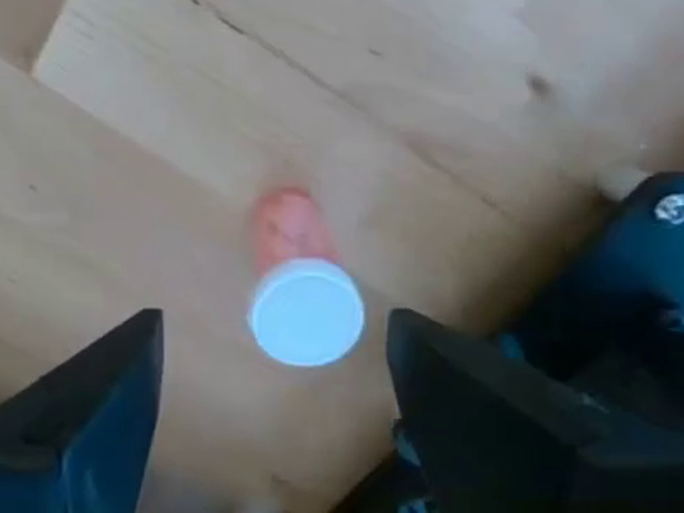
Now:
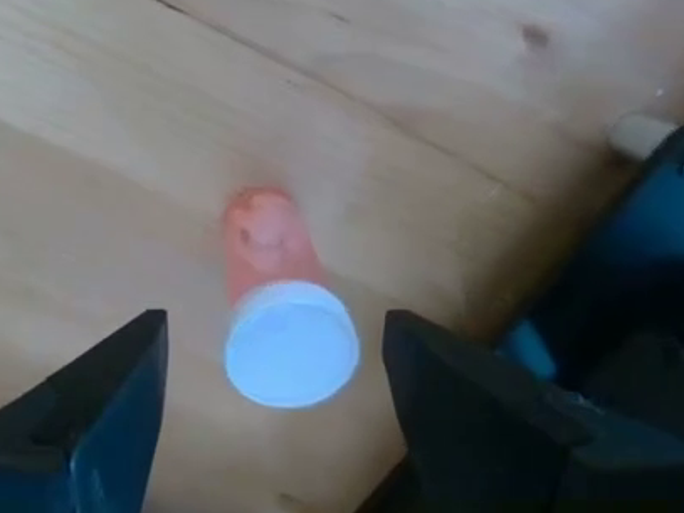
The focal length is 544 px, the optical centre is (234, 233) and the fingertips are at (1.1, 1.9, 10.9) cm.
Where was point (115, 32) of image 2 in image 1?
[187, 45]
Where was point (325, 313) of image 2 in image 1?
[337, 287]
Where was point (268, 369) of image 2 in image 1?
[286, 329]
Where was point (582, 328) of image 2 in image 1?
[557, 345]
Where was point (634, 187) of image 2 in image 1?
[609, 225]
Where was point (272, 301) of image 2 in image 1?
[294, 273]
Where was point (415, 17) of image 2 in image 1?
[440, 61]
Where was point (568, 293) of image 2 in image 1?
[548, 312]
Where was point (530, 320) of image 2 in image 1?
[512, 335]
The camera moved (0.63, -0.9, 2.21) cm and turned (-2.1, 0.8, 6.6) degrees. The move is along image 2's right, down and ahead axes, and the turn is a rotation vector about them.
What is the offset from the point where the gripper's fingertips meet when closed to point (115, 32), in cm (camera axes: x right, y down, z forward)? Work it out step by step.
Match in image 1: (187, 45)
Lens distortion: small
With the camera's turn undone = (187, 45) rotated by (2.1, -0.8, -6.6) degrees = (156, 29)
Parallax in x = 156 − 115 = 41 px
Pixels from centre = 156 − 234 = -78 px
Depth = (focal length × move right − pixels from centre × move ahead) / parallax = (544 × 0.63 − (-78) × 2.21) / 41 = (342.72 − (-172.38)) / 41 = 515.1 / 41 = 12.6 cm
Right of the camera = (x − centre x) × depth / focal length = (115 − 234) × 12.6 / 544 = -2.8 cm
Down from the camera = (y − centre y) × depth / focal length = (32 − 233) × 12.6 / 544 = -4.7 cm
Offset = (right, down, depth) − fingertips = (-2.8, -4.7, 12.6) − (1.1, 1.9, 10.9) = (-3.9, -6.6, 1.7) cm
Between the fingers? no
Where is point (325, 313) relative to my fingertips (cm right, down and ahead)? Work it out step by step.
Match in image 1: (337, 287)
Lens distortion: small
With the camera's turn undone = (337, 287) rotated by (2.1, -0.8, -6.6) degrees = (333, 255)
Parallax in y = 255 − 313 = -58 px
Pixels from centre = 255 − 233 = 22 px
Depth = (focal length × move down − pixels from centre × move ahead) / parallax = (544 × (-0.9) − 22 × 2.21) / (-58) = (-489.6 − 48.62) / (-58) = -538.22 / (-58) = 9.3 cm
Right of the camera = (x − centre x) × depth / focal length = (325 − 234) × 9.3 / 544 = 1.6 cm
Down from the camera = (y − centre y) × depth / focal length = (313 − 233) × 9.3 / 544 = 1.4 cm
Offset = (right, down, depth) − fingertips = (1.6, 1.4, 9.3) − (1.1, 1.9, 10.9) = (0.5, -0.5, -1.6) cm
Between the fingers? maybe
